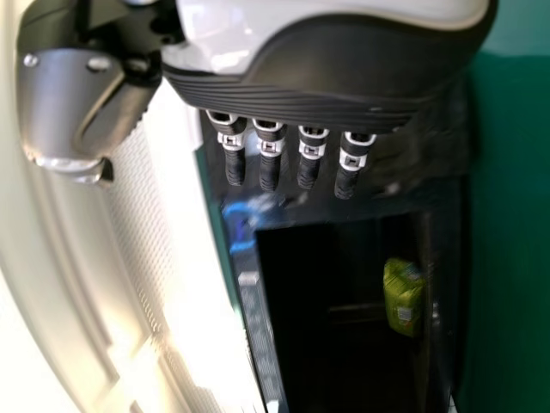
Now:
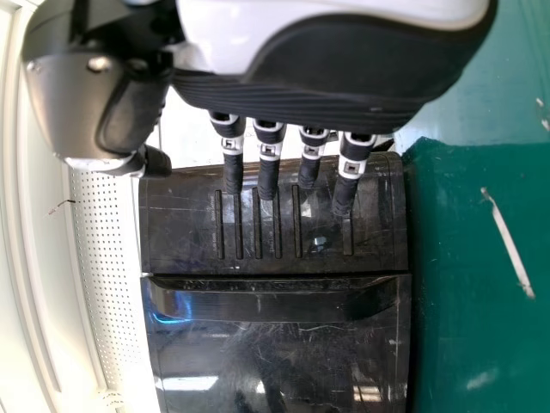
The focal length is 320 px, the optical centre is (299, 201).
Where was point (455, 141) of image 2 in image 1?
[522, 53]
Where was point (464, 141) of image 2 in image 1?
[532, 53]
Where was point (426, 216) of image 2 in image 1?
[483, 124]
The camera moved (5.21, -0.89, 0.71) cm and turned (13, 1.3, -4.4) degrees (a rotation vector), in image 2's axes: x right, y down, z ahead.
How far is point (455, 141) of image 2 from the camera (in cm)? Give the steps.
In image 1: (522, 53)
Lens distortion: too large to triangulate
Depth ≈ 17.6 cm
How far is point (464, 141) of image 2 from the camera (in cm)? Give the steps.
In image 1: (532, 53)
Lens distortion: too large to triangulate
Depth ≈ 16.4 cm
